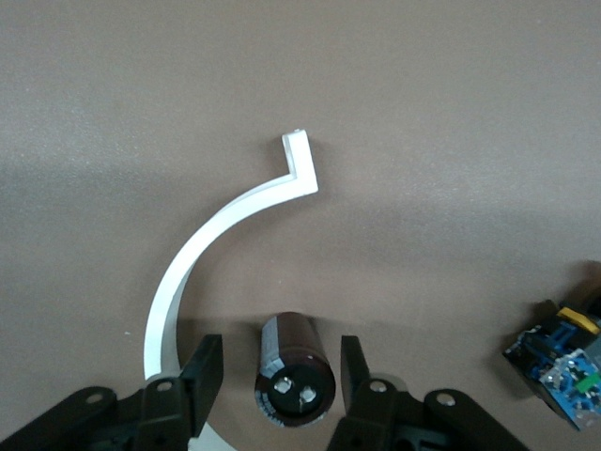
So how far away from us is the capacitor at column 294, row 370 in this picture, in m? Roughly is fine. 0.13
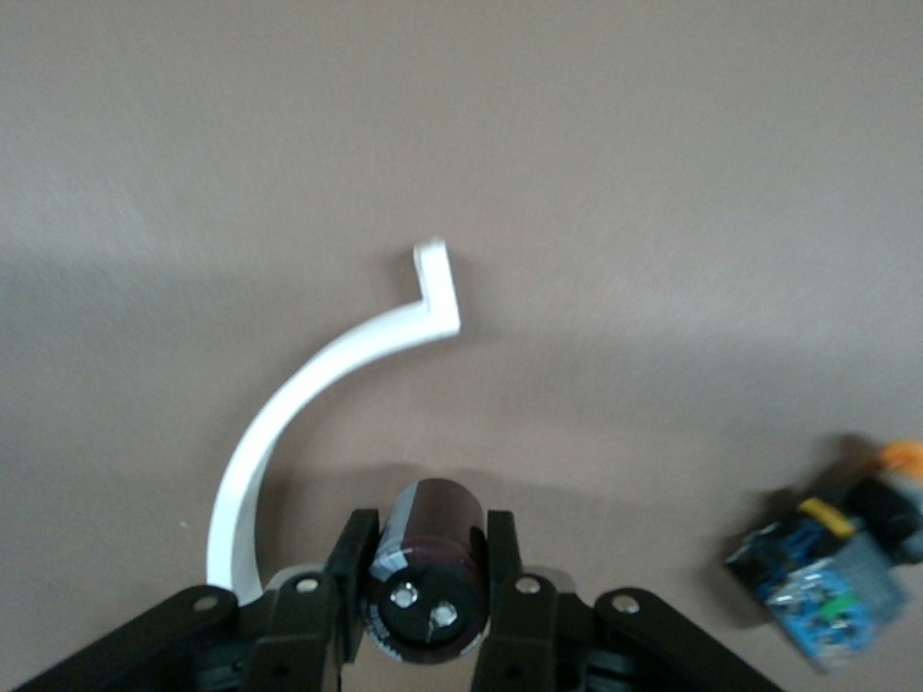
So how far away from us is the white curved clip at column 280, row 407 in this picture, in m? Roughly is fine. 0.16
